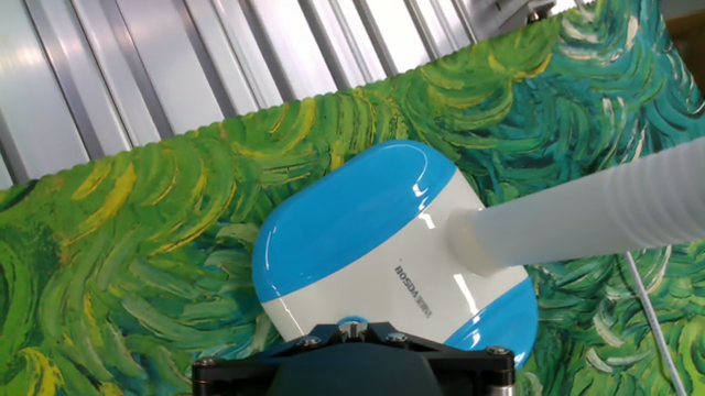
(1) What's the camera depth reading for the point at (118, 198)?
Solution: 28 cm from the camera.
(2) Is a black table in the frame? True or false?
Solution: False.
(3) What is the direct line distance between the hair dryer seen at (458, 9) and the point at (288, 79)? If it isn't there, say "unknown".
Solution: unknown
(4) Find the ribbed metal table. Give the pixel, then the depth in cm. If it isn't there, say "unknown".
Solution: (165, 66), 30 cm
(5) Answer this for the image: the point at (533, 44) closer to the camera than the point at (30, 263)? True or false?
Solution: False.
